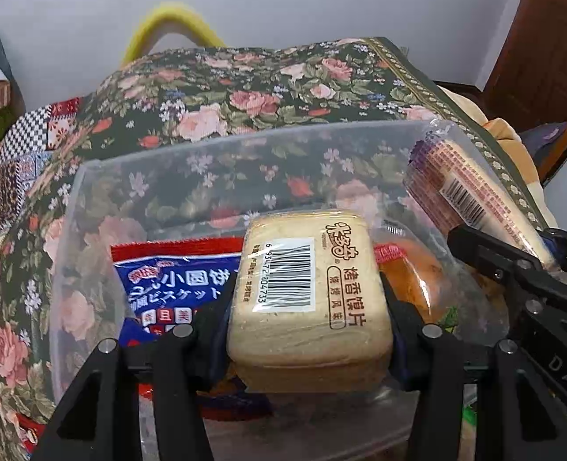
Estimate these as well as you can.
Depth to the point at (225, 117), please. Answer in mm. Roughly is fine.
258 mm
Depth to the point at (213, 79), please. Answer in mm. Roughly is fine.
360 mm
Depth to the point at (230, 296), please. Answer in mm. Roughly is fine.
98 mm
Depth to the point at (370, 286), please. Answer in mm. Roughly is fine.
90 mm
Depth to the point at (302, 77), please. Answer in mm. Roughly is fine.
352 mm
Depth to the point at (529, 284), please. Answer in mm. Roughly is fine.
68 mm
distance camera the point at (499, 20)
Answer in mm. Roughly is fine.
1003 mm
